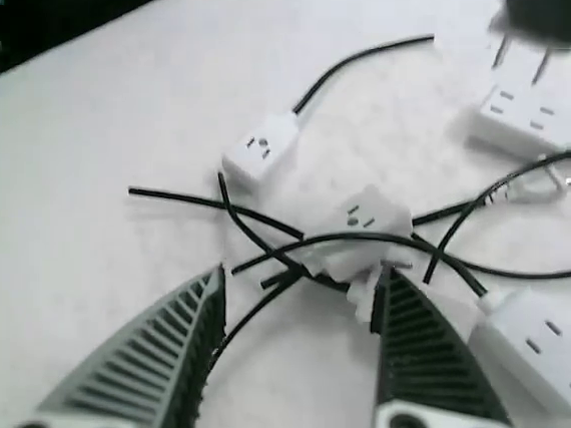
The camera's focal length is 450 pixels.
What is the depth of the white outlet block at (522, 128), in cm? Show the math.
True span ≈ 3.4 cm
Edges: (511, 154), (537, 97)
Apparent span = √((537 − 511)² + (154 − 97)²) = 63 px
Depth = focal length × true span ÷ apparent span = 450 × 3.4 ÷ 63 = 24.3 cm
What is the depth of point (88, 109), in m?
0.39
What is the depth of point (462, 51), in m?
0.32
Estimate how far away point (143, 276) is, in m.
0.28
